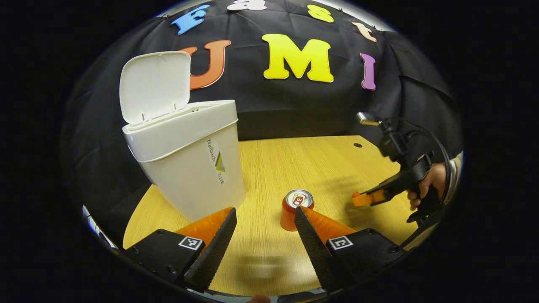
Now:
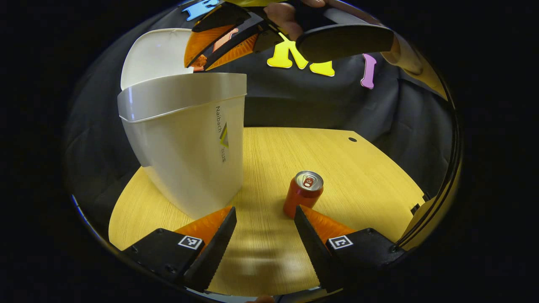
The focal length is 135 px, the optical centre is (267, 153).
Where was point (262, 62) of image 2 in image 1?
[259, 75]
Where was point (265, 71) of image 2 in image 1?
[262, 84]
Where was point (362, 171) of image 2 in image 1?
[364, 179]
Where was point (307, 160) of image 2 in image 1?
[308, 172]
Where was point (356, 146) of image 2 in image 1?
[360, 152]
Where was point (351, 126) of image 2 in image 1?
[357, 130]
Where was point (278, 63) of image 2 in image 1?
[275, 74]
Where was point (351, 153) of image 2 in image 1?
[355, 161]
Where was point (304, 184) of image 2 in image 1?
[294, 203]
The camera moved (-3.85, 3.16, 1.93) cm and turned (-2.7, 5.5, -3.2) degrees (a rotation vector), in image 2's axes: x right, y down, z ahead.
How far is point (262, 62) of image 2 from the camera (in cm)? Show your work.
Match in image 1: (259, 75)
Lens distortion: too large to triangulate
Estimated depth ≈ 44.4 cm
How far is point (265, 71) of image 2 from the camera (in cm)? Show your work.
Match in image 1: (262, 84)
Lens distortion: too large to triangulate
Estimated depth ≈ 46.9 cm
